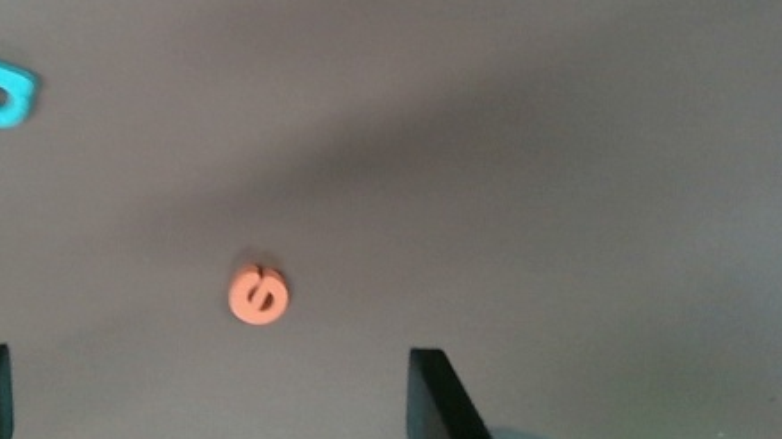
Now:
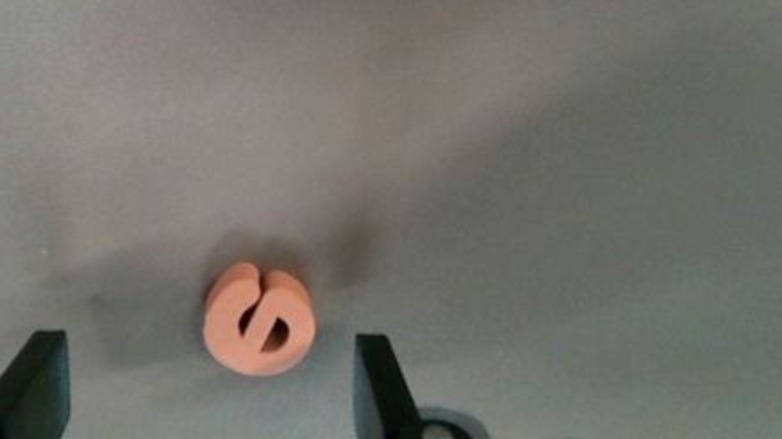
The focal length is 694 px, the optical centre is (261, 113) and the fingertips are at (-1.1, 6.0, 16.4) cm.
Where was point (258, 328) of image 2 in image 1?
[258, 298]
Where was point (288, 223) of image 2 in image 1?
[276, 240]
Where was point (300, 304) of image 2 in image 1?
[280, 284]
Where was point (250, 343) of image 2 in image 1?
[253, 306]
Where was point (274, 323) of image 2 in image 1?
[266, 295]
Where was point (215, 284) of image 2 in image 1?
[235, 275]
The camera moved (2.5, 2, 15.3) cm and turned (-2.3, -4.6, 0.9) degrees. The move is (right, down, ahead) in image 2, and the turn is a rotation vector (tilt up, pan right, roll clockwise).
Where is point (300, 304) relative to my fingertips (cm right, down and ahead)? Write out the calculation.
Match in image 1: (280, 284)
Lens distortion: small
Corrected for the turn = (280, 284) rotated by (2.3, 4.6, -0.9) degrees = (338, 255)
Parallax in y = 255 - 304 = -49 px
Pixels from centre = 255 - 113 = 142 px
Depth = (focal length * move down - pixels from centre * move ahead) / parallax = (694 * 2 - 142 * 15.3) / (-49) = (1388 - 2172.6) / (-49) = -784.6 / (-49) = 16.0 cm
Right of the camera = (x - centre x) * depth / focal length = (300 - 261) * 16.0 / 694 = 0.9 cm
Down from the camera = (y - centre y) * depth / focal length = (304 - 113) * 16.0 / 694 = 4.4 cm
Offset = (right, down, depth) - fingertips = (0.9, 4.4, 16.0) - (-1.1, 6.0, 16.4) = (2.0, -1.6, -0.4) cm
Between the fingers? maybe
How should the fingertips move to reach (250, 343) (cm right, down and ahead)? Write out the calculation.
Match in image 1: (253, 306)
Lens distortion: small
Corrected for the turn = (253, 306) rotated by (2.3, 4.6, -0.9) degrees = (311, 276)
Parallax in y = 276 - 343 = -67 px
Pixels from centre = 276 - 113 = 163 px
Depth = (focal length * move down - pixels from centre * move ahead) / parallax = (694 * 2 - 163 * 15.3) / (-67) = (1388 - 2493.9) / (-67) = -1105.9 / (-67) = 16.5 cm
Right of the camera = (x - centre x) * depth / focal length = (250 - 261) * 16.5 / 694 = -0.3 cm
Down from the camera = (y - centre y) * depth / focal length = (343 - 113) * 16.5 / 694 = 5.5 cm
Offset = (right, down, depth) - fingertips = (-0.3, 5.5, 16.5) - (-1.1, 6.0, 16.4) = (0.8, -0.5, 0.1) cm
Between the fingers? yes
